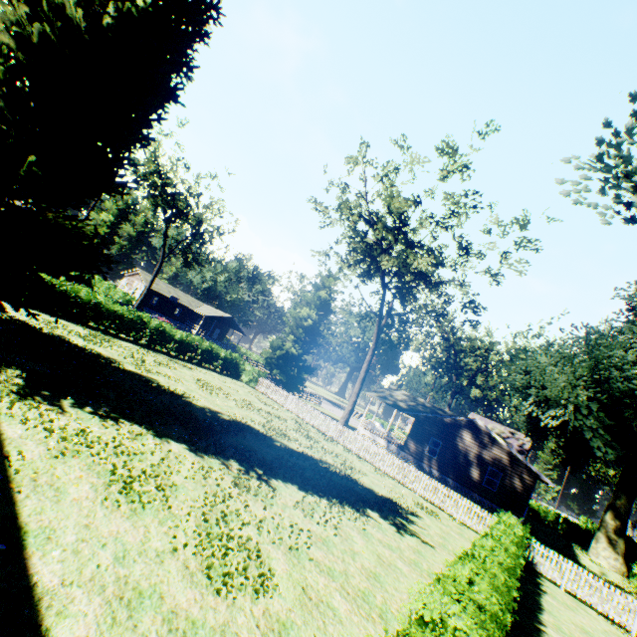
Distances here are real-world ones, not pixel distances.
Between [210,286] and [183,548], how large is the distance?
7809 cm

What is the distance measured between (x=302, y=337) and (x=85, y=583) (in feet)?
108

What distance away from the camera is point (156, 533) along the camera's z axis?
598 cm

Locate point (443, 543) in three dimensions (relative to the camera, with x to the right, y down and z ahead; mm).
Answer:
(5291, 9550, 13492)

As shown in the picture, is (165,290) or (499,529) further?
(165,290)

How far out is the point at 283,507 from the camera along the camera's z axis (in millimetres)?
9586

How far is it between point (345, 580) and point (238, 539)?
110 inches

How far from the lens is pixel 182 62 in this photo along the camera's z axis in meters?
14.1

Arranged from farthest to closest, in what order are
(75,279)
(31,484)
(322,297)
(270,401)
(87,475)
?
(322,297), (270,401), (75,279), (87,475), (31,484)

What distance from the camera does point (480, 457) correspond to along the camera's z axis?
27.0 meters

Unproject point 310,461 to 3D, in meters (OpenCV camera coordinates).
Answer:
(-0.42, 7.11, 15.85)

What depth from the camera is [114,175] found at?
13.4m

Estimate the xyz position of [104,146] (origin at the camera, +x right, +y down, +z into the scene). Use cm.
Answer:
(-804, -644, 1195)

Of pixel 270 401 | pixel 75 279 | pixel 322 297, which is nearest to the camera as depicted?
pixel 75 279

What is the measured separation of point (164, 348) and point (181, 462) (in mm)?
20914

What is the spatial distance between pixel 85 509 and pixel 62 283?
64.6 feet

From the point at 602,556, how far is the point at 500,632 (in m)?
33.7

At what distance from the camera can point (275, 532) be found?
791 centimetres

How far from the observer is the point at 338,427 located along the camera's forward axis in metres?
24.6

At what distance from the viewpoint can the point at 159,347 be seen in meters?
26.8

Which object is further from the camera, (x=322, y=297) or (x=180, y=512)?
(x=322, y=297)

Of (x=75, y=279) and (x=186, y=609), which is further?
(x=75, y=279)

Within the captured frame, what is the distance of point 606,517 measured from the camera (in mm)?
28016
